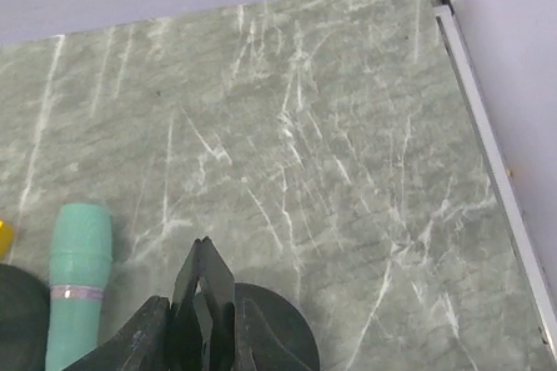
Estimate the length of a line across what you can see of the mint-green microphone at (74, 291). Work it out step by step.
True size: about 3.6 cm
Endpoints: (51, 290), (103, 293)
Size in pixels = sqrt((103 - 51)^2 + (293 - 290)^2) = 52 px
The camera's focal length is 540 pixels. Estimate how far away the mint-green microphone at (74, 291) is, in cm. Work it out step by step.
Distance = focal length * true size / size in pixels = 540 * 3.6 / 52 = 37.4 cm
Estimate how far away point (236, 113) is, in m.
0.451
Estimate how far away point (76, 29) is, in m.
0.483
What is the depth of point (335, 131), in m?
0.441
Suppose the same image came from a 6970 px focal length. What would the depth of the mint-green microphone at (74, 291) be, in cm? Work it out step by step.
Distance = focal length * true size / size in pixels = 6970 * 3.6 / 52 = 482.5 cm
